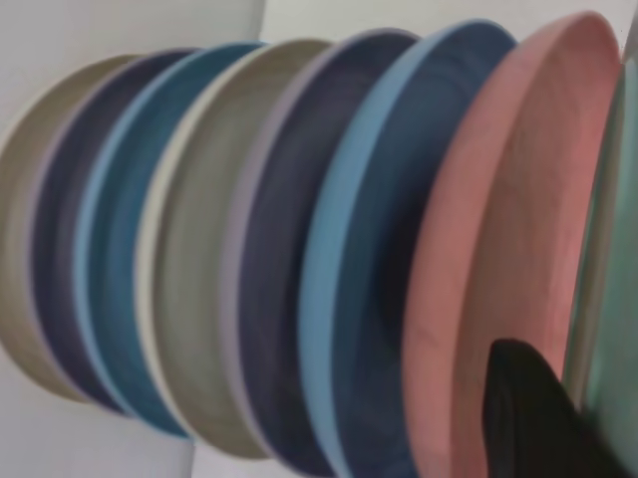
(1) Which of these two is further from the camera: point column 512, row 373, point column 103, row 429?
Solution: Point column 103, row 429 is the farther one.
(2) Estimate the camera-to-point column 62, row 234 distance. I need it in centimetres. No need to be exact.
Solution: Maybe 26 cm.
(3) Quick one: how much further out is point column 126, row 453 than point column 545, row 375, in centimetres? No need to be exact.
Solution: Point column 126, row 453 is farther by 37 cm.
